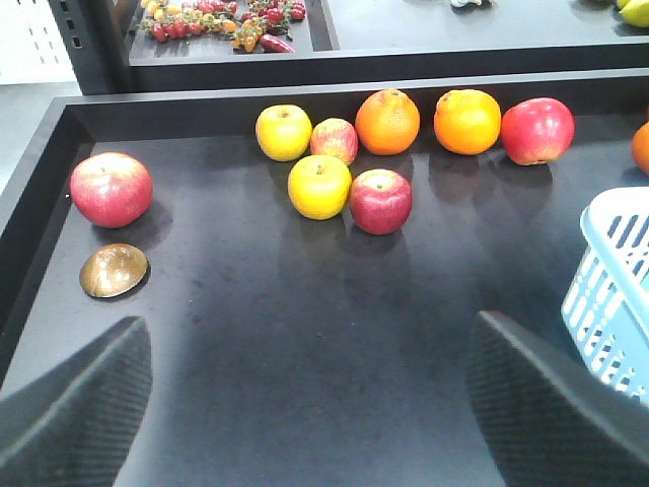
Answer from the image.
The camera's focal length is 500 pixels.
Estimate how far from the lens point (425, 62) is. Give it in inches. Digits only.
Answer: 33.0
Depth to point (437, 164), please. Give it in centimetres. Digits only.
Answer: 73.3
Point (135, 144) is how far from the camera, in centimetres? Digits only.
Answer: 76.4
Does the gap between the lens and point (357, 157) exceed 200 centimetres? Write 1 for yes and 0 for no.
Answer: 0
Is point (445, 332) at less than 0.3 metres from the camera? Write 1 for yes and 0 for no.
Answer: 0
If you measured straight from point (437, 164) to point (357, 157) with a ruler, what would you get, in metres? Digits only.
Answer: 0.116
